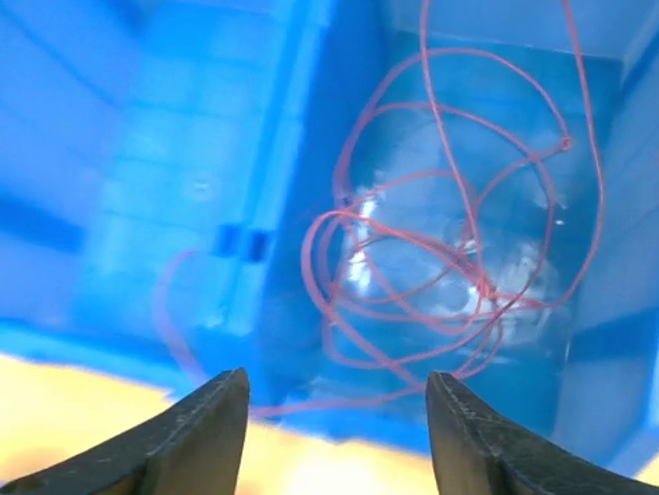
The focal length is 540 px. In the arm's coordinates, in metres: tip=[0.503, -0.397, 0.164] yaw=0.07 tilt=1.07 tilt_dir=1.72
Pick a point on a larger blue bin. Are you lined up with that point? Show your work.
Larger blue bin: pixel (105, 126)
Going straight down, the gripper lands at: (383, 396)
Gap right in the picture ≈ -0.157 m
Gap up in the picture ≈ 0.156 m
Picture right, in the arm's axes = (cos(yaw), sin(yaw)) = (cos(0.07), sin(0.07)) = (0.998, 0.070)
Picture up, in the arm's axes = (-sin(yaw), cos(yaw)) = (-0.070, 0.998)
Move = gap right × picture right + gap up × picture up = -0.157 × (0.998, 0.070) + 0.156 × (-0.070, 0.998) = (-0.168, 0.145) m
New position = tip + move = (0.503, -0.397) + (-0.168, 0.145) = (0.335, -0.252) m
Length of the move = √((-0.168)² + 0.145²) = 0.222 m
Lined up (within 0.02 m)? 0.222 ≥ 0.02, so no
